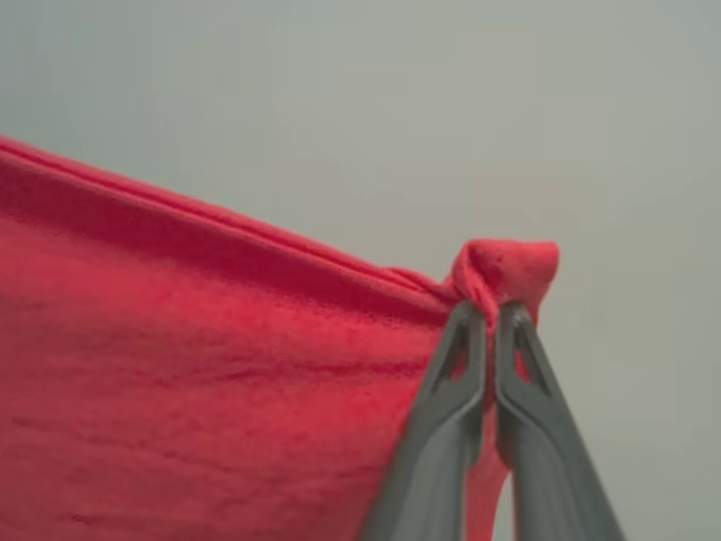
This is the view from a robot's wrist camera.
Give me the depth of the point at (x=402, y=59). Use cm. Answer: about 38 cm
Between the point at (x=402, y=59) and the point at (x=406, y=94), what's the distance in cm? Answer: about 3 cm
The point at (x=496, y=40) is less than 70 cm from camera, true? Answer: yes
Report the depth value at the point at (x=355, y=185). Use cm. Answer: about 43 cm
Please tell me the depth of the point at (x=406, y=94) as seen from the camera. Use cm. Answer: about 38 cm
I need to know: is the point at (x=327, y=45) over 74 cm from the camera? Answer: no
